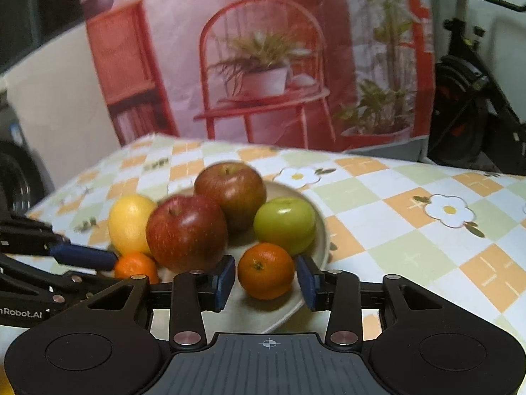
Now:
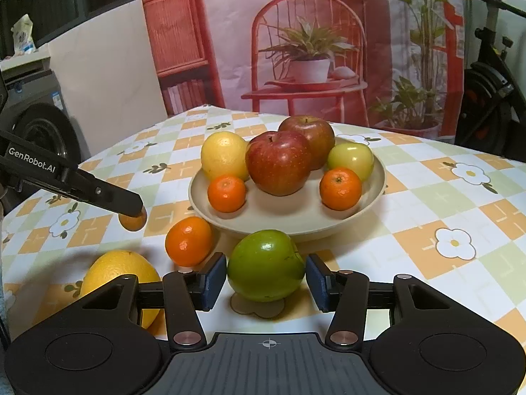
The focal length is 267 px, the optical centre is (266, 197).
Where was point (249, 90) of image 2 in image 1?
[202, 110]
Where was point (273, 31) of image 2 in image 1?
[222, 44]
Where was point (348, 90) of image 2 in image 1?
[309, 99]
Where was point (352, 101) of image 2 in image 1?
[314, 111]
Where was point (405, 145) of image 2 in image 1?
[365, 175]
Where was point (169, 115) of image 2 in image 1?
[120, 144]
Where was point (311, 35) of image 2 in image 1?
[264, 44]
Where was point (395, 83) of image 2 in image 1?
[360, 87]
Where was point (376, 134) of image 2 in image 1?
[331, 163]
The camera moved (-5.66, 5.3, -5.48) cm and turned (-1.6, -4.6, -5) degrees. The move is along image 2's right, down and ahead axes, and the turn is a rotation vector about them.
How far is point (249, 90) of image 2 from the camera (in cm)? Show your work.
Match in image 1: (202, 110)
Lens distortion: too large to triangulate
Depth ≈ 86.2 cm
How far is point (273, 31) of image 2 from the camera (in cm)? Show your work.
Match in image 1: (222, 44)
Lens distortion: too large to triangulate
Depth ≈ 75.2 cm
